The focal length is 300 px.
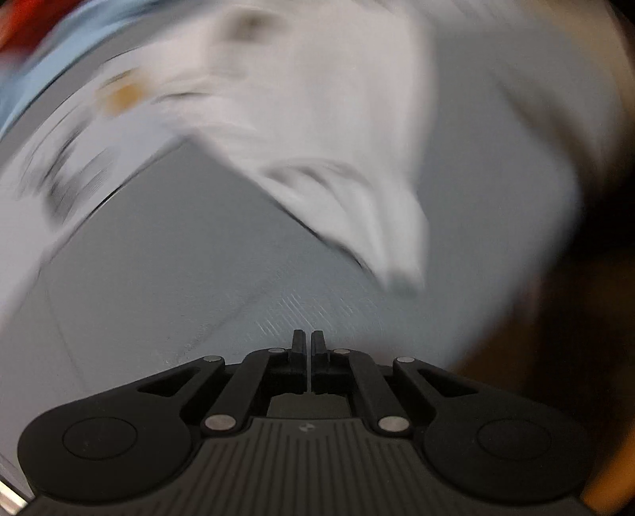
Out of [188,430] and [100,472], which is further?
[188,430]

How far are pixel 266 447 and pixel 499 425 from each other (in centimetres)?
5.5

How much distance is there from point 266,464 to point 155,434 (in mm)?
26

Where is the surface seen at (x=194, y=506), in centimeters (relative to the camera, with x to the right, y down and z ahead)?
(-2.0, 4.1, 3.5)

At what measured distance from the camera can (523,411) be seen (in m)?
0.06

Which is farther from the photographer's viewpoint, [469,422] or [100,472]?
[469,422]

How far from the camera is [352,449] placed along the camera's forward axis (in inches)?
2.13

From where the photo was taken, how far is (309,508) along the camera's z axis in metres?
0.04

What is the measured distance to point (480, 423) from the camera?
0.182ft

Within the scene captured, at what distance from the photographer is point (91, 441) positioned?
0.04 m

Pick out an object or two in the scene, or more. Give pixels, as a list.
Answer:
- white garment (337, 139)

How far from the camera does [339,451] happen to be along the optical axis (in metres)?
0.05

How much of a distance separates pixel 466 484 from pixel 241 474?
0.141ft

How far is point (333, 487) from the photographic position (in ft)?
0.14

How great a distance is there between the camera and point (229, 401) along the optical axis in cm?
7.1

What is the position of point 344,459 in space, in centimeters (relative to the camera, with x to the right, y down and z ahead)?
(0.7, 4.0, 5.1)

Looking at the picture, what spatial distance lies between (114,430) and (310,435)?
0.05 m
